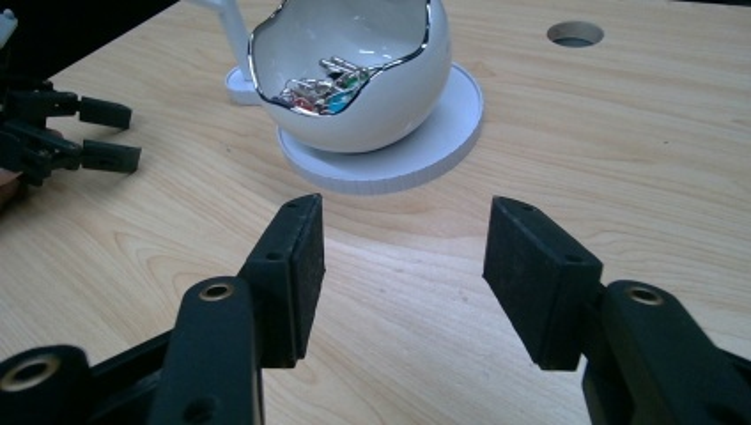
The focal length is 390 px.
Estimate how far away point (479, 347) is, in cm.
19.8
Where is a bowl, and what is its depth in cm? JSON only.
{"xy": [351, 57], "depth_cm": 30.6}
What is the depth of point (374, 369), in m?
0.200
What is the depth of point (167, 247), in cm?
27.3
